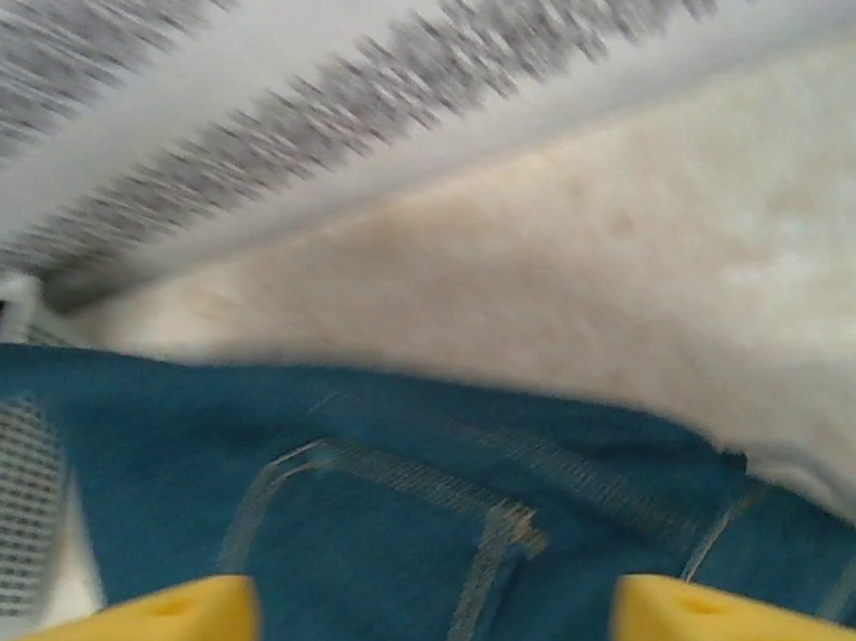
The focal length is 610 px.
How far are the pincers' tips from the fabric located at (434, 533)?
The gap is 8.3 in.

